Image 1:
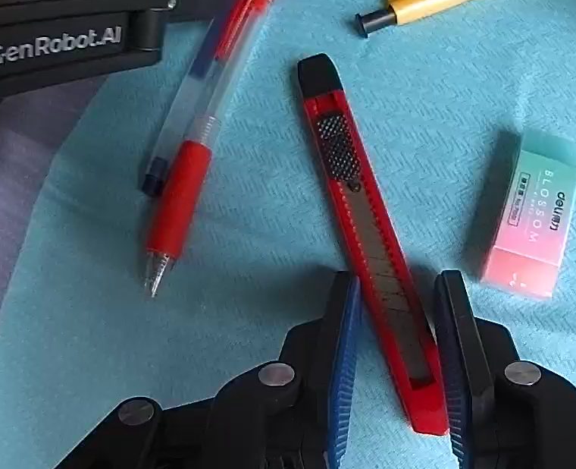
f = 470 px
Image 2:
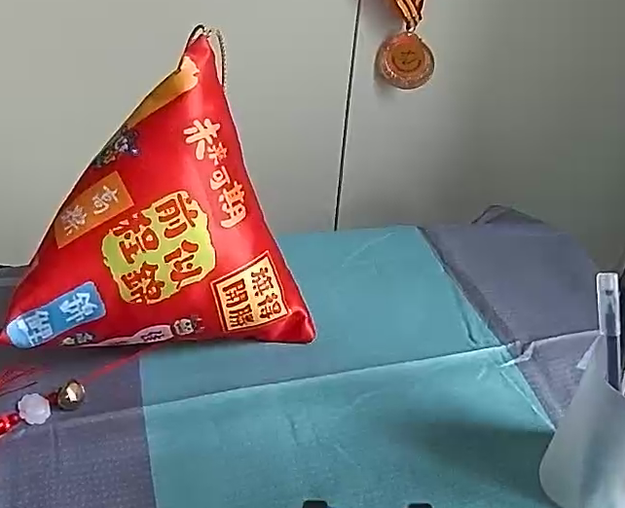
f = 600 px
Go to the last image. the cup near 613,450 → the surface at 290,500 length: 17 centimetres.
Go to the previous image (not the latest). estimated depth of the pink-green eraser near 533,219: 11 centimetres.
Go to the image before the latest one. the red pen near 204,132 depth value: 15 centimetres.
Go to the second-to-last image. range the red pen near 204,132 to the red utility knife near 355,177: 5 centimetres.
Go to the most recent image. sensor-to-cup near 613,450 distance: 26 centimetres.
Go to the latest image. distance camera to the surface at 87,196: 33 centimetres.
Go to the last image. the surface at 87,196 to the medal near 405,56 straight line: 44 centimetres.
